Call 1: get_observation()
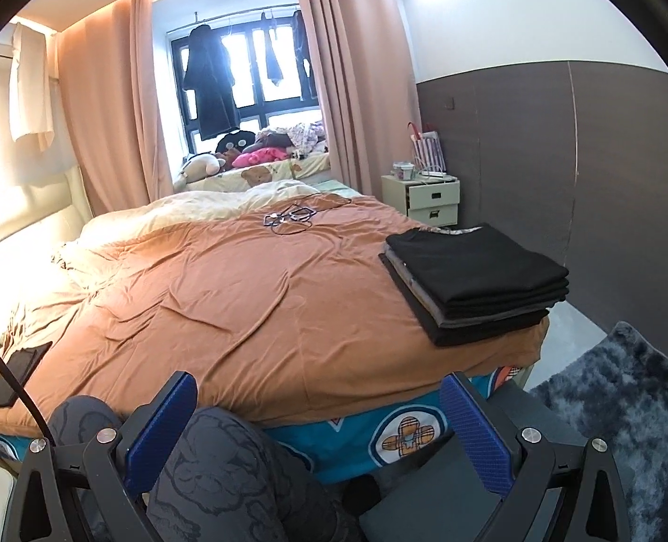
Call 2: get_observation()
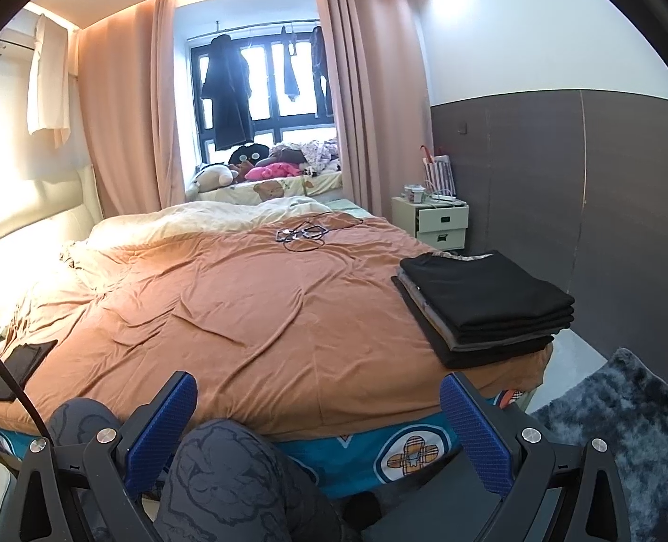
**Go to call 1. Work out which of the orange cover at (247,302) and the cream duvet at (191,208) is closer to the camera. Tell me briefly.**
Should be the orange cover.

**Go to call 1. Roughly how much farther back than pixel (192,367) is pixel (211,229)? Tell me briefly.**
I'd say 24.6 inches.

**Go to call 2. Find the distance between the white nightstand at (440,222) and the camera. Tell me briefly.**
76.2 inches, roughly.

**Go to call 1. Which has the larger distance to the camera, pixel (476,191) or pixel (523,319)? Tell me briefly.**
Pixel (476,191).

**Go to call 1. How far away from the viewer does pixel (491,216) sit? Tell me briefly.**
Around 66.2 inches.

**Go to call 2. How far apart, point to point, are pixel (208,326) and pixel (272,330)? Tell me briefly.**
I'd say 5.6 inches.

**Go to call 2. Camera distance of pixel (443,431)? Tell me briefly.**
The depth is 19.1 inches.

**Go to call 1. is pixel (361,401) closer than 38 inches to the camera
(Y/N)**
Y

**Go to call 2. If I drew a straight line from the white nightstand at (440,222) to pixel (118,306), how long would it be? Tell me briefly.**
Roughly 74.3 inches.

